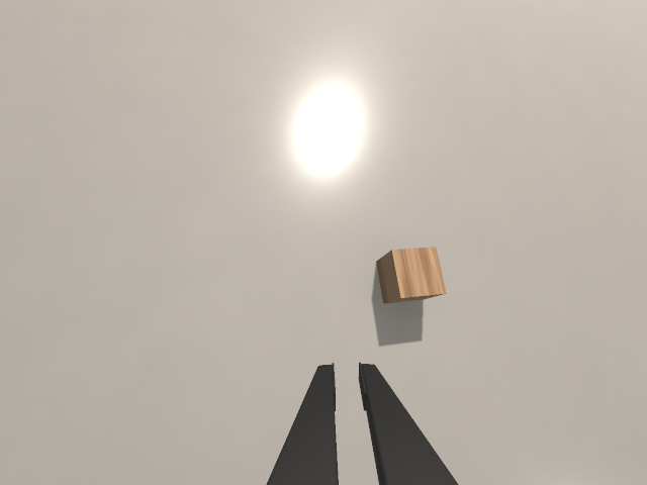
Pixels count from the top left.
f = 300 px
Quick one: depth of the spot at (211, 375)? A rough figure will do.
20cm
quick q: the spot at (202, 218) farther from cam than the spot at (176, 366)?
yes
distance camera the cube near (410, 275)
A rough figure will do.
21cm
Tell me which of the spot at (122, 120) and the spot at (240, 382) sits nearer to the lens.
the spot at (240, 382)
What is the true 3D distance from the spot at (302, 126) to the cube near (410, 275)? A rough figure will do.
16cm
distance from camera to the spot at (77, 97)? A rough figure will do.
25cm
